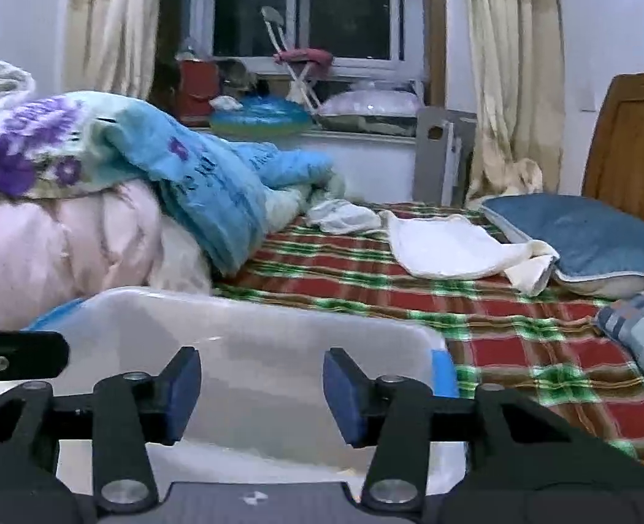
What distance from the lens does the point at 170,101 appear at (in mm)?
2220

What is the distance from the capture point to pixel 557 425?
0.073 meters

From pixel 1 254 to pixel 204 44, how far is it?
8.421 feet

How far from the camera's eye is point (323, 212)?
3.990 ft

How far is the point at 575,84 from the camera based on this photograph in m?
1.671

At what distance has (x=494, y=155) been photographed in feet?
5.772

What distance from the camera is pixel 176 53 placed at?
2.370 metres

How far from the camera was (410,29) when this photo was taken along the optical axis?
242.5 centimetres

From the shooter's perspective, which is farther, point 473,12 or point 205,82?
point 205,82

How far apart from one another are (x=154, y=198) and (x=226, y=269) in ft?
0.573

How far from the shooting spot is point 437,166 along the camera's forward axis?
6.696 ft

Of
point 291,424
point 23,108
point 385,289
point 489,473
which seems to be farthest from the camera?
point 385,289

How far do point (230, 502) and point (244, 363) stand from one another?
12.13 inches

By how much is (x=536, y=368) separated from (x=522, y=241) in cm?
54.3

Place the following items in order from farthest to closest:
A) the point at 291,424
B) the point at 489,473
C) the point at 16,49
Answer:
1. the point at 16,49
2. the point at 291,424
3. the point at 489,473

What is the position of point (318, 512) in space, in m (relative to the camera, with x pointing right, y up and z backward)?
(0.000, -0.033, -0.054)

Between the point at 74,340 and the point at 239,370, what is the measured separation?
0.433 feet

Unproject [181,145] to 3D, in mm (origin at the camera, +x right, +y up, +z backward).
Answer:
(-197, 165, -613)

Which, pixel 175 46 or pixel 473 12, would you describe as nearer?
pixel 473 12

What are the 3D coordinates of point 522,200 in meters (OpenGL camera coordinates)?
(0.583, 0.170, -1.226)

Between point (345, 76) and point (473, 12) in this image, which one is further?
point (345, 76)

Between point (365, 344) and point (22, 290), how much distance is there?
38.5cm

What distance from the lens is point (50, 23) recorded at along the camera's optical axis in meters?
1.884
